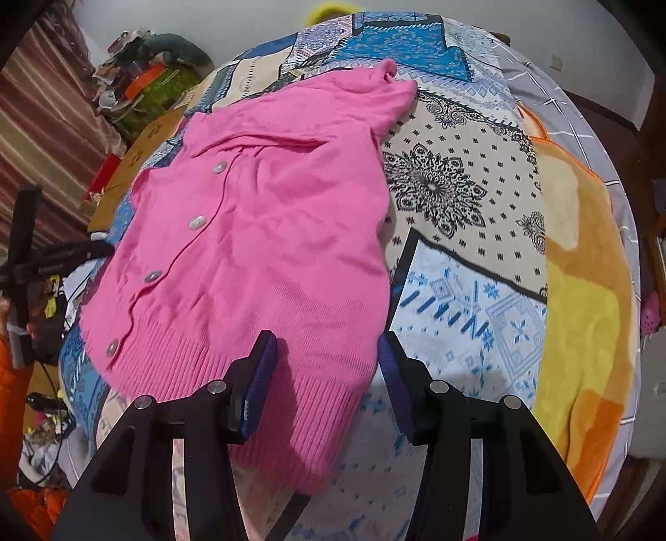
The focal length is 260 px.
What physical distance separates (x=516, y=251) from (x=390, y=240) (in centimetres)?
11.2

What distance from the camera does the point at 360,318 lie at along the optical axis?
0.424 feet

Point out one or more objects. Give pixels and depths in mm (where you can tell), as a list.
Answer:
- cardigan (267,233): 169 mm
- bedspread (466,208): 184 mm
- orange-yellow blanket (583,300)

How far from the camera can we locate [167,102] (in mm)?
888

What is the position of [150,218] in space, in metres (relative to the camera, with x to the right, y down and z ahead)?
(-0.179, -0.059, 0.214)

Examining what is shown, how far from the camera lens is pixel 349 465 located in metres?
0.09

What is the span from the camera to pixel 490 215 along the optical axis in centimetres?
18.0

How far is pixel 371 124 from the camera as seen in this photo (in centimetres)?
20.3

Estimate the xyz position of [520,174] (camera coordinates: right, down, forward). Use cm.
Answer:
(19.8, -10.3, 19.0)

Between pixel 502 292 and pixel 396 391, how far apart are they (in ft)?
0.39

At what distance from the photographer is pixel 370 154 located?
17.9 cm

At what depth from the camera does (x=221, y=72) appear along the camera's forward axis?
52.7 cm

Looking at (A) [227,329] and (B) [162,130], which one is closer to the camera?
(A) [227,329]

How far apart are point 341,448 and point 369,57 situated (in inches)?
18.48

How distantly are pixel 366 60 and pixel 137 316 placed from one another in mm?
428

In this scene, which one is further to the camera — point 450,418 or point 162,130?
point 162,130

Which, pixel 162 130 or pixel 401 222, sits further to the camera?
pixel 162 130

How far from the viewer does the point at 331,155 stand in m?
0.19
